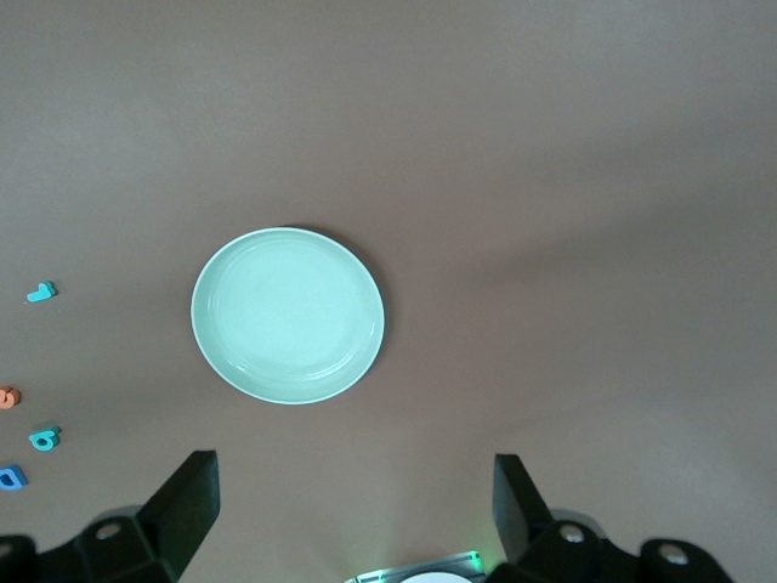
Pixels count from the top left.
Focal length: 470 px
width of the blue plate at pixel (x=287, y=306) in scene ... 19.7 cm
the blue plate at pixel (x=287, y=306) distance from viewpoint ... 50.0 cm
